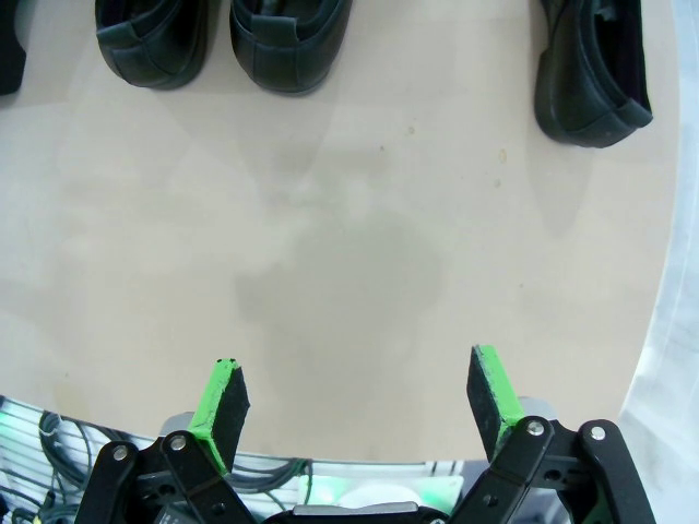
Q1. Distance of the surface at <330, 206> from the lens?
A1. 29.0 centimetres

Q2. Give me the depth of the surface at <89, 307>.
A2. 29.2 centimetres

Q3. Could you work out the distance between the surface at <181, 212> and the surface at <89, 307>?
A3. 12.5 centimetres

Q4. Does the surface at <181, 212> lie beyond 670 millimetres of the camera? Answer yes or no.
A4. no

